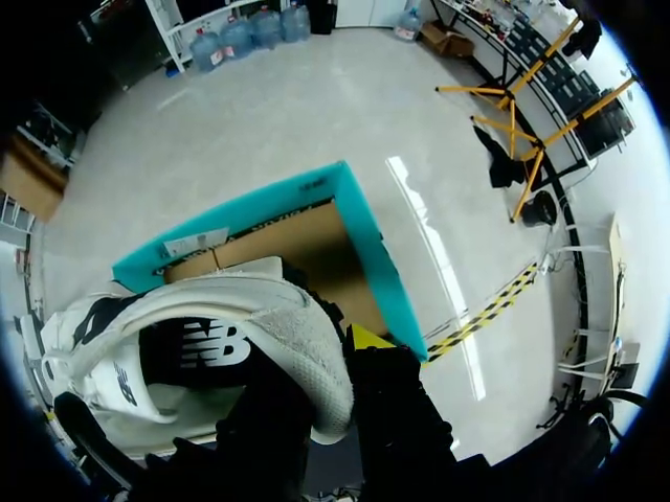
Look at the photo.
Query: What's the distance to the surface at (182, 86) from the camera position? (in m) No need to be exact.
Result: Its depth is about 1.3 metres.
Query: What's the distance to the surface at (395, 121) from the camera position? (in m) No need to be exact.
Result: Its depth is about 1.4 metres.
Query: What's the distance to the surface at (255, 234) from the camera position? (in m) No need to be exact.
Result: Its depth is about 0.4 metres.
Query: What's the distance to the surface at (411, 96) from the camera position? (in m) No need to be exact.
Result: Its depth is about 1.4 metres.
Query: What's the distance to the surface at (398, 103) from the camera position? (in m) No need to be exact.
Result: Its depth is about 1.4 metres.
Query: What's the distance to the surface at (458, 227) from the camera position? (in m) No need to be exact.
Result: Its depth is about 1.3 metres.
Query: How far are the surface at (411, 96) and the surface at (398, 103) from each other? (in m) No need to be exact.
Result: Around 0.2 metres, point to point.
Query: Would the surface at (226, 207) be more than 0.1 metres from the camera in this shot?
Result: yes
